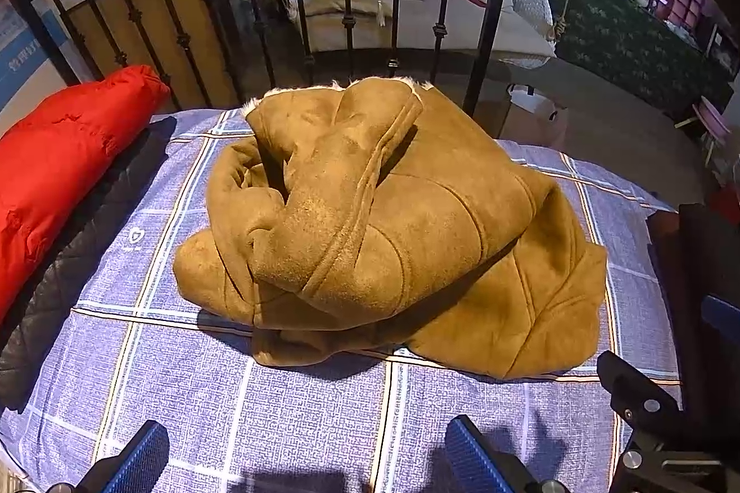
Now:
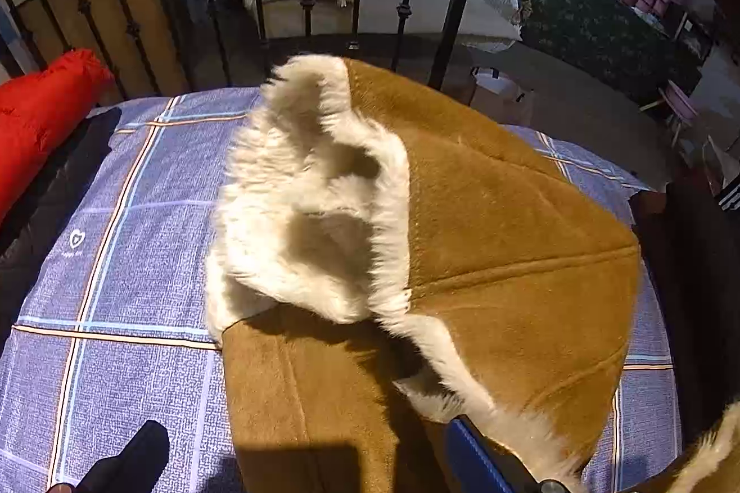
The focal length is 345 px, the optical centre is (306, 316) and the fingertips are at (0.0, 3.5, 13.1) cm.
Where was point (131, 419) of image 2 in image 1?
[181, 393]
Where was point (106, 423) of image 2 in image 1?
[156, 396]
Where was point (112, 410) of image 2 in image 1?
[163, 385]
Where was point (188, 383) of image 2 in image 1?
[233, 365]
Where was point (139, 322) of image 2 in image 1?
[192, 311]
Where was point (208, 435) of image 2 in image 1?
[247, 410]
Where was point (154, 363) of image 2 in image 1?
[204, 347]
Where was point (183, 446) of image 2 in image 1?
[224, 418]
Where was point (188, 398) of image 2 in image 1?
[232, 378]
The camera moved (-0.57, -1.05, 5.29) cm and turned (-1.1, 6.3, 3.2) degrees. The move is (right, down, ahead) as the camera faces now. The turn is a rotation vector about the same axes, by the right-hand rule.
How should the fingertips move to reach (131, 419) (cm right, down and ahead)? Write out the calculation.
In image 1: (181, 393)
Lens distortion: too large to triangulate
Depth ≈ 28.7 cm
Right of the camera ≈ -16.6 cm
Down from the camera ≈ 9.7 cm
From the fingertips = (right, down, depth) - fingertips = (-16.6, 9.7, 28.7) - (0.0, 3.5, 13.1) = (-16.6, 6.2, 15.6) cm
Between the fingers? no
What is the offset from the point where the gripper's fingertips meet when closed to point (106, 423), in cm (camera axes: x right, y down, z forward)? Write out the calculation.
In image 1: (156, 396)
Lens distortion: too large to triangulate
Depth ≈ 28.6 cm
Right of the camera ≈ -19.6 cm
Down from the camera ≈ 10.4 cm
From the fingertips = (right, down, depth) - fingertips = (-19.6, 10.4, 28.6) - (0.0, 3.5, 13.1) = (-19.6, 6.9, 15.5) cm
Between the fingers? no
